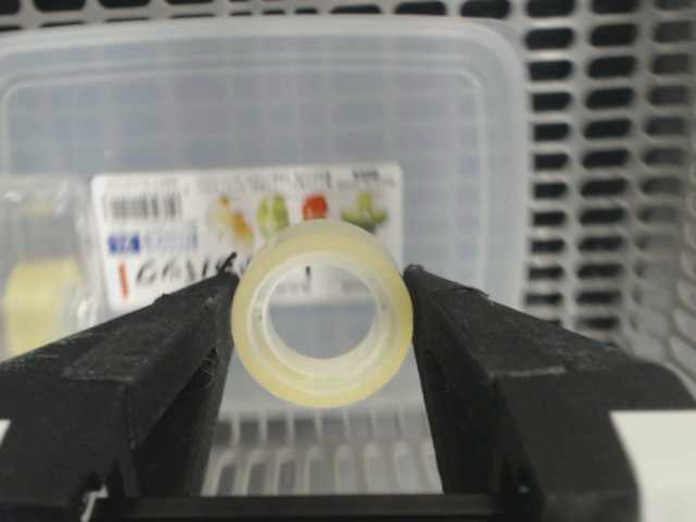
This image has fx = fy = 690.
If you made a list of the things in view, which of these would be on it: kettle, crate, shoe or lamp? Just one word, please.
Crate

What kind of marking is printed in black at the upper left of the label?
A striped barcode

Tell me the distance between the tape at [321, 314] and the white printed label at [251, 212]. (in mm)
48

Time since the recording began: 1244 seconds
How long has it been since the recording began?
It has been 1244 seconds since the recording began.

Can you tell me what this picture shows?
A black gripper holds a pale yellow roll of tape in front of a clear plastic box with a white label, all inside a perforated grey crate.

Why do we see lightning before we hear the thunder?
Light travels much faster than sound, so the flash reaches us first.

